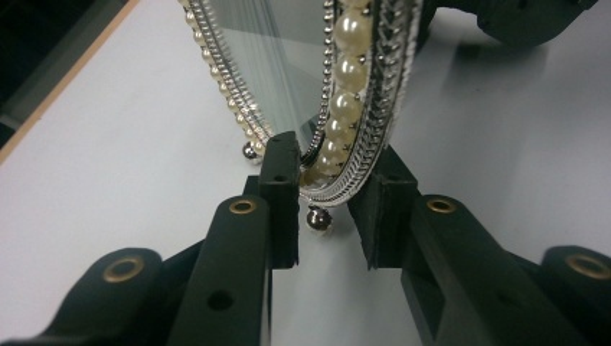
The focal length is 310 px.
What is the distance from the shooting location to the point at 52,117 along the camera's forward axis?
0.979ft

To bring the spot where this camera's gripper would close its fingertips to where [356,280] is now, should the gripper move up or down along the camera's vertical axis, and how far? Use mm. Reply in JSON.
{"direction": "down", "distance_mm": 44}

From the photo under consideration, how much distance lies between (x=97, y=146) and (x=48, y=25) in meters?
1.79

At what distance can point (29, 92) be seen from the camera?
1373 millimetres

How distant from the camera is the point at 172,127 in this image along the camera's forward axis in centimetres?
20.8

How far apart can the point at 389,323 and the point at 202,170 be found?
0.406 feet

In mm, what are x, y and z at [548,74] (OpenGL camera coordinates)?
(97, 40, -124)

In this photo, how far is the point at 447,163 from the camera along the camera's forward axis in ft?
0.40

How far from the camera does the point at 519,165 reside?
112 mm

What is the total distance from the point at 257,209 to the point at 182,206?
10.9cm

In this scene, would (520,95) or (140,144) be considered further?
(140,144)

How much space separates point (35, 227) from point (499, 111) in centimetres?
28.7

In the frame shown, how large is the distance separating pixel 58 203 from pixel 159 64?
132 mm

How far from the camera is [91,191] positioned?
20.9 centimetres

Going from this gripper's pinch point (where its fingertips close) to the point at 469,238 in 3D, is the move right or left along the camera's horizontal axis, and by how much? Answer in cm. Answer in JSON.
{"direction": "right", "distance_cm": 2.9}

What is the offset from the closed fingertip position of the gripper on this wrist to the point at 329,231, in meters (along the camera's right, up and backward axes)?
(0.005, -0.028, -0.019)

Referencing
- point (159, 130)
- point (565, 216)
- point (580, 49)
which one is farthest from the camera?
point (159, 130)

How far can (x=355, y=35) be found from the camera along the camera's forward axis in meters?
0.06

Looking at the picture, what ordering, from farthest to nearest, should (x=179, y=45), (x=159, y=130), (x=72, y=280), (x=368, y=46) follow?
(x=179, y=45) > (x=159, y=130) > (x=72, y=280) > (x=368, y=46)

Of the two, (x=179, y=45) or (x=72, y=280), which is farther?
(x=179, y=45)

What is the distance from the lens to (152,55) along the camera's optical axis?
27.7 centimetres

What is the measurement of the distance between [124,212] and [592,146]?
22.2 cm

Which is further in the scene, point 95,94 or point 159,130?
point 95,94

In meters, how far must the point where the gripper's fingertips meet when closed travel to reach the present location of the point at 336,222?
0.03

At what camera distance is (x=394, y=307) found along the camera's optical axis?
10.6 centimetres

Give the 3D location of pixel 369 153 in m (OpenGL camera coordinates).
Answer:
(0.016, 0.005, -0.078)

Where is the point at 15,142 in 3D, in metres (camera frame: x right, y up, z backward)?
(-0.339, 0.036, -0.362)
